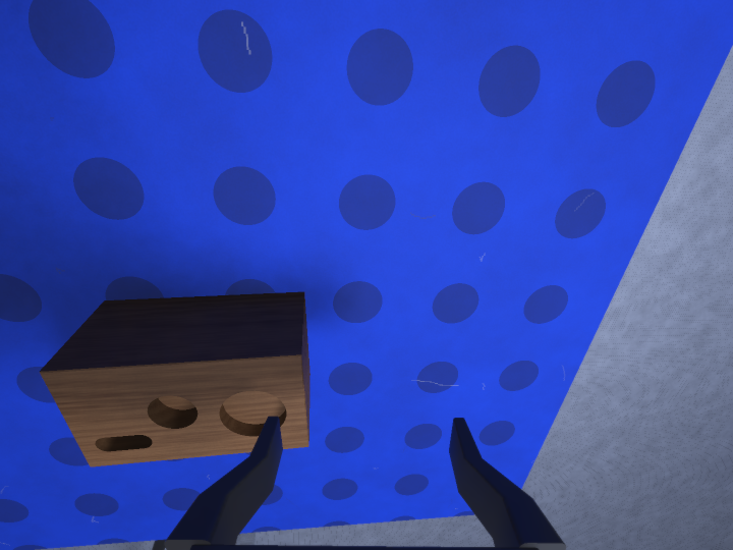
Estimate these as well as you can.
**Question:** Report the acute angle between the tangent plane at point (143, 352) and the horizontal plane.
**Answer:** 90 deg

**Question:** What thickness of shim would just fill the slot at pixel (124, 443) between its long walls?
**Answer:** 1.0 cm

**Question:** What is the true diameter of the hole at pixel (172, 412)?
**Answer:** 2.1 cm

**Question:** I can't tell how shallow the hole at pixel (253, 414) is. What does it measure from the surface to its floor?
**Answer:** 0.7 cm

